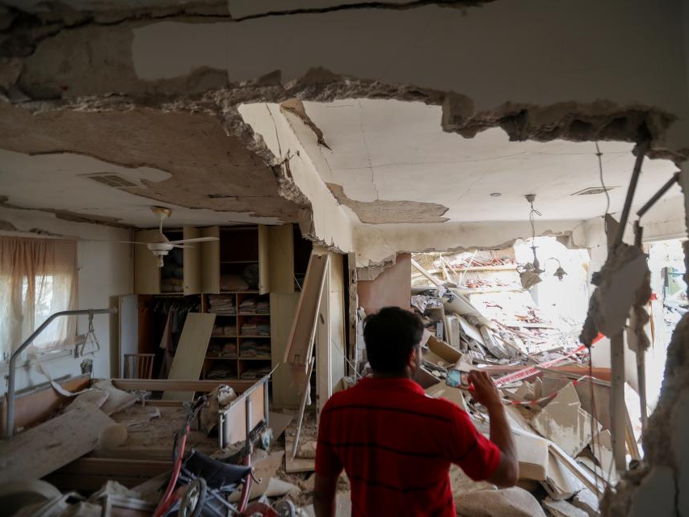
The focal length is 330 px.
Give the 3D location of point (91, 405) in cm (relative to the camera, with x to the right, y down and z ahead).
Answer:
(-231, 134, 310)

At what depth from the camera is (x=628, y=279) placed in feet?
2.74

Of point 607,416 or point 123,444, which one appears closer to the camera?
point 123,444

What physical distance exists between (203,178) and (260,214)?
1501mm

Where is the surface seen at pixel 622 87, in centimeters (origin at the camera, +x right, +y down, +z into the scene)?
(70, -43, 79)

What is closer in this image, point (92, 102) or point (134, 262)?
point (92, 102)

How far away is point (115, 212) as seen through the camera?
3676mm

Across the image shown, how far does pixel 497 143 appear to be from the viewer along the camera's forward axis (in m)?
1.91

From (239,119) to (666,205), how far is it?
495 centimetres

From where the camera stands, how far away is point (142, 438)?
2.90m

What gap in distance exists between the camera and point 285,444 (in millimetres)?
3545

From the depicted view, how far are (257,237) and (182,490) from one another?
3.60 metres

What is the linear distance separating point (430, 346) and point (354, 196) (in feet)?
12.9

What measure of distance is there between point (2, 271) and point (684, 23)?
499 centimetres

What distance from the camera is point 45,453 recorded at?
2.58 metres

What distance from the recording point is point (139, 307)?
16.6 ft

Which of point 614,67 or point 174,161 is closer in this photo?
point 614,67

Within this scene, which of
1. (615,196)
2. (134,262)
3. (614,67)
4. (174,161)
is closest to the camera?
(614,67)

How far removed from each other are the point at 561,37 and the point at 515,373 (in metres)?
5.30

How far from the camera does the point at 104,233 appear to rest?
457 cm

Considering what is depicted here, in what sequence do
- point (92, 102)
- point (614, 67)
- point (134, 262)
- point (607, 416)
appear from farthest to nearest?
1. point (134, 262)
2. point (607, 416)
3. point (92, 102)
4. point (614, 67)

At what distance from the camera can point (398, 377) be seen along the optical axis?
3.38 feet

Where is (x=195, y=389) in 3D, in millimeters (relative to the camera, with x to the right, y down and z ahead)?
(-1444, 1284, 3260)
